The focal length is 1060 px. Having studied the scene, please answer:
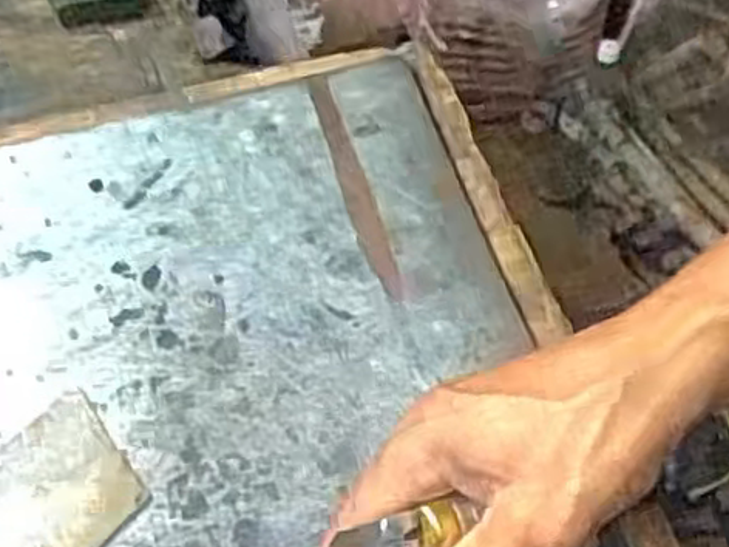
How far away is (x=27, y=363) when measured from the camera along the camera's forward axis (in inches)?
17.52

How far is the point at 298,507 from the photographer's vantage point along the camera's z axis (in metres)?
0.403

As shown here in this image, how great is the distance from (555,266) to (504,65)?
34.6cm

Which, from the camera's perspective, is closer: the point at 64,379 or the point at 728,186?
the point at 64,379

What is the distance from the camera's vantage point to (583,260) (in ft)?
5.751

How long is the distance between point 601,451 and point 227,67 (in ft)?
2.726

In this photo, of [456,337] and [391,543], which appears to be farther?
[456,337]

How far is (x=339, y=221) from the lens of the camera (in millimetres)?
485

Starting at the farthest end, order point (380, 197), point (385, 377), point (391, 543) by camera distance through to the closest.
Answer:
point (380, 197) → point (385, 377) → point (391, 543)

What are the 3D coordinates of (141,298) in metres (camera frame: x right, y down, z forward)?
(-0.097, 0.011, 0.464)

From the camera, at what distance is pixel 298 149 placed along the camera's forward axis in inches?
20.14

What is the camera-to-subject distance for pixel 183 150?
513mm

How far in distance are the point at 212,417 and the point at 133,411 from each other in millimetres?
32

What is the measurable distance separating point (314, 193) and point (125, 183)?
3.50 inches

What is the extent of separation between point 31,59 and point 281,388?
283 millimetres

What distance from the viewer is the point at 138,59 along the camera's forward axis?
60.7 cm

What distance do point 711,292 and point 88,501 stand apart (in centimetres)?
24.0

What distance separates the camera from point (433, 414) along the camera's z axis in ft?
1.109

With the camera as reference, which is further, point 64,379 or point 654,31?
point 654,31

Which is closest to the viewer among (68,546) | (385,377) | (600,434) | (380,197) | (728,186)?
(600,434)

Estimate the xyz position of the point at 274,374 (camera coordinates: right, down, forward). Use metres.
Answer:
(-0.037, 0.042, 0.439)

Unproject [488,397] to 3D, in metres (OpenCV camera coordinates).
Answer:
(0.039, 0.039, 0.330)

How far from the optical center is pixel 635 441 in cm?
31.6
